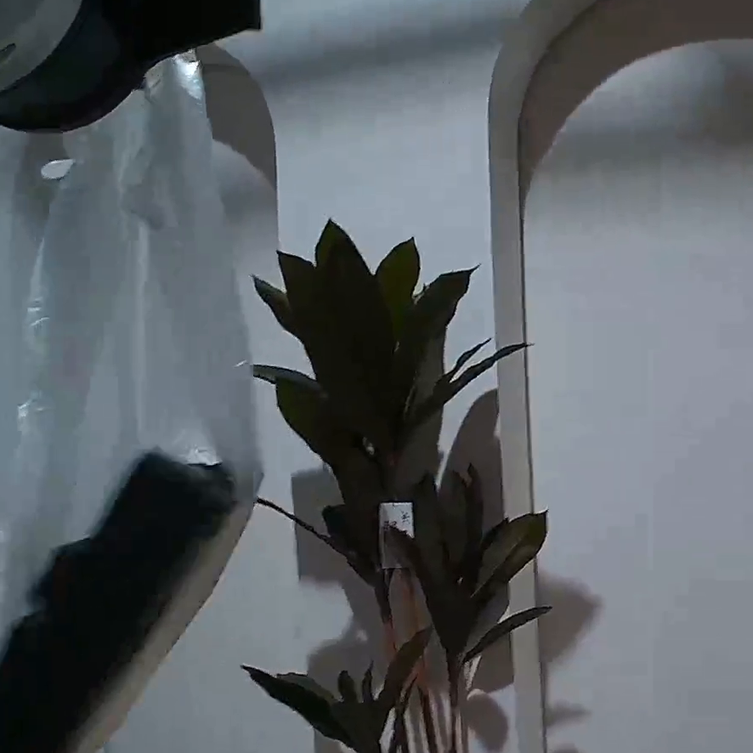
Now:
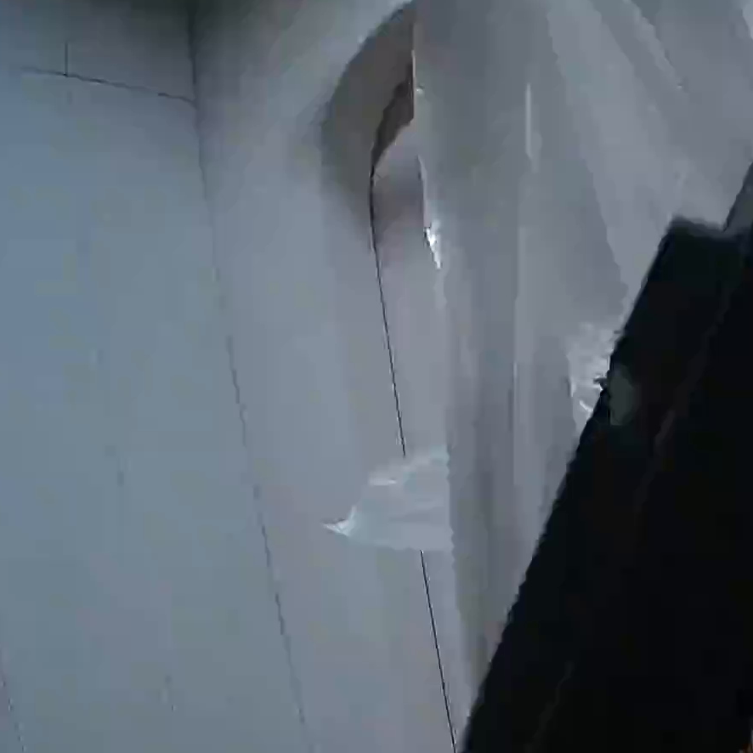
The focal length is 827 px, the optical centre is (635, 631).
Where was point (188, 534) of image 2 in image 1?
out of view
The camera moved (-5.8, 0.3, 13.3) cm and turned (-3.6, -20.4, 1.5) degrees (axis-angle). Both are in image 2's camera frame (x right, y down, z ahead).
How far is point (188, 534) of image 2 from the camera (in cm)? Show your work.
Same point in image 1: out of view, so can't triangulate
Estimated depth ≈ 215.3 cm
